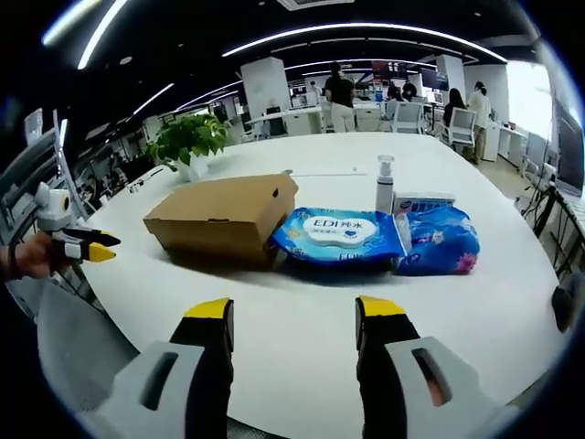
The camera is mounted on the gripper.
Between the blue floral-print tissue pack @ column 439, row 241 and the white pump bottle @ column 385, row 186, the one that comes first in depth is the blue floral-print tissue pack.
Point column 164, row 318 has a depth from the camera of 22.3 centimeters.
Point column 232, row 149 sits 111.6 centimeters from the camera.
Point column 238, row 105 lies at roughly 515.5 centimeters from the camera.
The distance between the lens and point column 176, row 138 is 60.3 centimeters.
